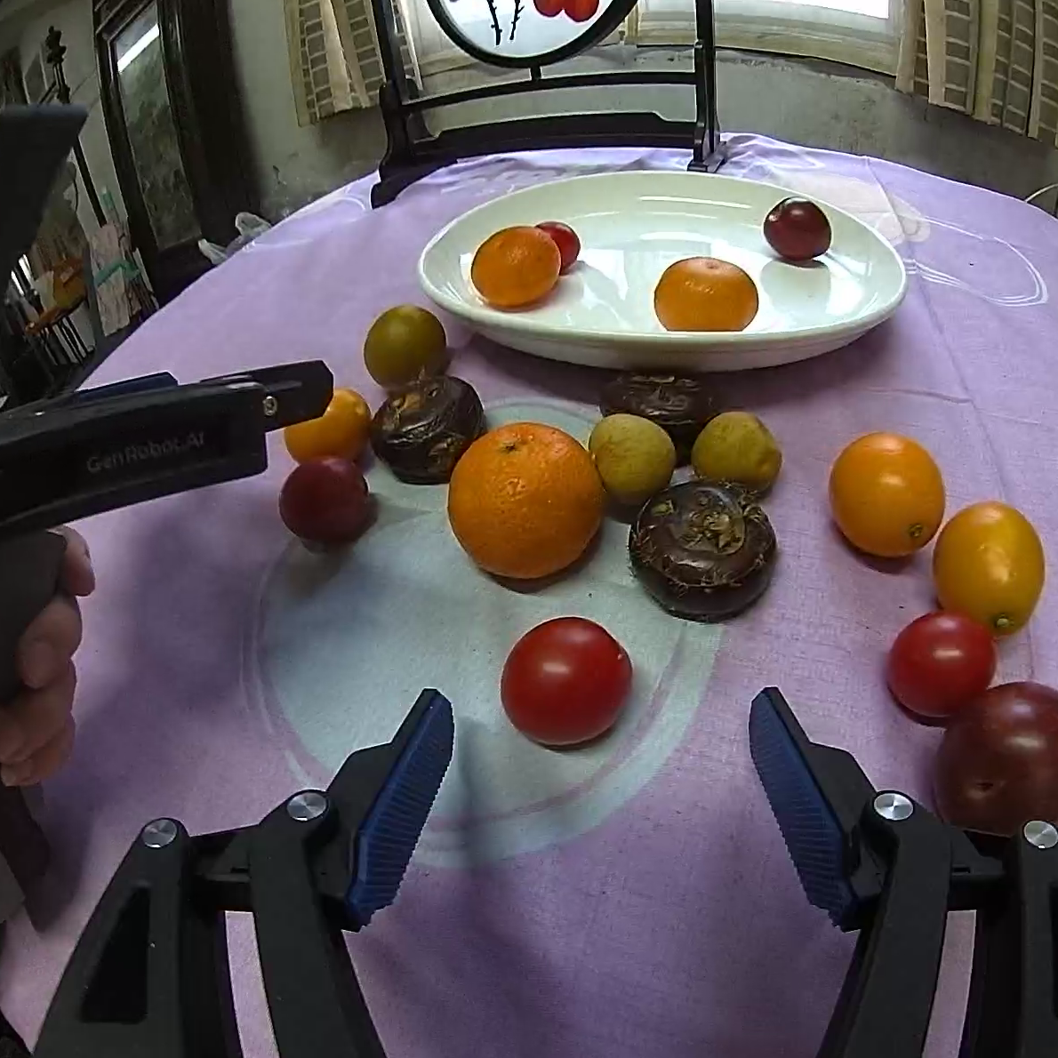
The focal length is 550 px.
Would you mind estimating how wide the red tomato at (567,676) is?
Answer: 2.8 centimeters
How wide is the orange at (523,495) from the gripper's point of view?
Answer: 4.3 centimeters
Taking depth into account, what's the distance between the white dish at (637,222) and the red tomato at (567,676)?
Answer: 31.8 centimeters
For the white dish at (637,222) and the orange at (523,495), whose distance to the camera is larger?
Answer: the white dish
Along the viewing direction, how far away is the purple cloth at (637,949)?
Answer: 9.9 centimeters
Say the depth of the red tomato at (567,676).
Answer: 11.7 centimeters
